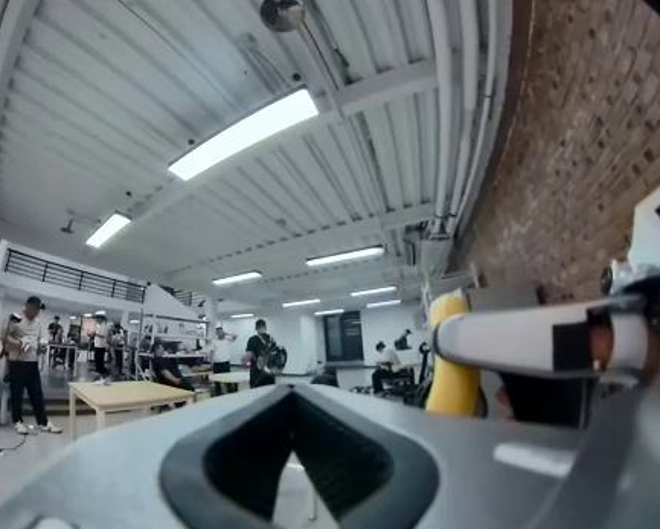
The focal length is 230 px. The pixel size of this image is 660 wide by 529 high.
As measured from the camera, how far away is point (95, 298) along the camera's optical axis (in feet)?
12.135

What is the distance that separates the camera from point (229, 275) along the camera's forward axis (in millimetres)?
3786

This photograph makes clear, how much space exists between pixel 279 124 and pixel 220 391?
429.1 cm

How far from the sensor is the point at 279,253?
3.299 meters

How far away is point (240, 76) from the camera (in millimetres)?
1089

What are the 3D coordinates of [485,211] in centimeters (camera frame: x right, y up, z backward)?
(153.0, 51.7, -211.3)

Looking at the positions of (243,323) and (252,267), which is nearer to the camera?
(252,267)

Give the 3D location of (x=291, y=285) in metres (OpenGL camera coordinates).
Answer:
(-0.773, -0.441, -4.666)

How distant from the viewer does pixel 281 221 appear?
111.40 inches

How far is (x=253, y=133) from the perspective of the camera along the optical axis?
1.181m

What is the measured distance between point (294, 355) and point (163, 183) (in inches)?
187.55

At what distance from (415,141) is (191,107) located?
173.7 centimetres

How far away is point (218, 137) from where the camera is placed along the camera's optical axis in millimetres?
1152

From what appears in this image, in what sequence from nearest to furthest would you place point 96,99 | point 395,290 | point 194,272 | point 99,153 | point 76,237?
1. point 96,99
2. point 99,153
3. point 76,237
4. point 194,272
5. point 395,290

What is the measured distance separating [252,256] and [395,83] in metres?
2.954

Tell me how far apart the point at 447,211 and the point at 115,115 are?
3021 mm

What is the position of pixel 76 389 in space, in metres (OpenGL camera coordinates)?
(-1.993, -1.039, -1.002)

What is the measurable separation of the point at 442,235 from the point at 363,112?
1.889 metres

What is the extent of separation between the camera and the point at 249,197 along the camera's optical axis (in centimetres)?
225.5

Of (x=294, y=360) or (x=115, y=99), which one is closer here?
(x=115, y=99)

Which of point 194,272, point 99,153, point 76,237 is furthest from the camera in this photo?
point 194,272

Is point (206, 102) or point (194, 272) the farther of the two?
point (194, 272)

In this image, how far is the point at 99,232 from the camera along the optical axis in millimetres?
1712
